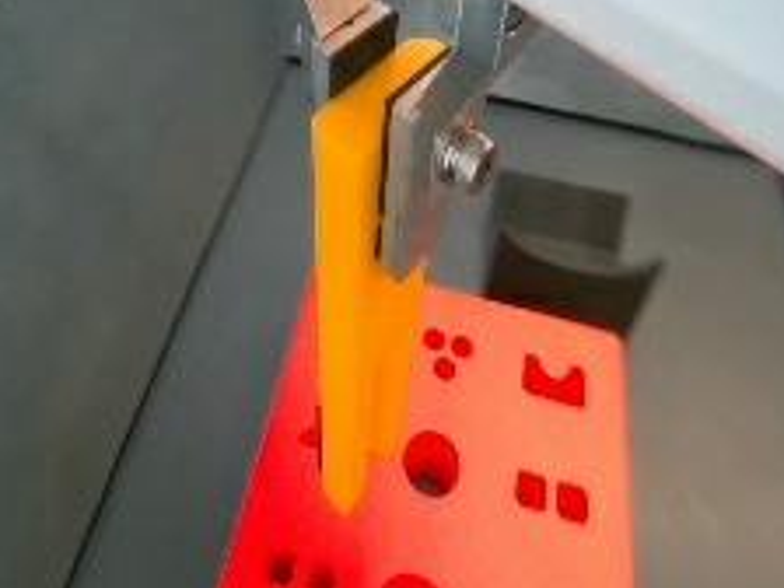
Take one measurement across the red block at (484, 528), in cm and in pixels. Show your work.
Real span ≈ 23.3 cm
Edges: (239, 528), (628, 528)
Span in the image = 628 − 239 = 389 px
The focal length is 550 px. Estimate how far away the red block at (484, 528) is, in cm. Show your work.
Distance from the camera = focal length × real span / span in the image = 550 × 23.3 / 389 = 32.9 cm
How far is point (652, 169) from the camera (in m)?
0.556
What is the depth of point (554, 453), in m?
0.351
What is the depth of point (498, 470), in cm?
34.5
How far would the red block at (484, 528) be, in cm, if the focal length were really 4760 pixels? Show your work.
Distance from the camera = focal length × real span / span in the image = 4760 × 23.3 / 389 = 285.1 cm
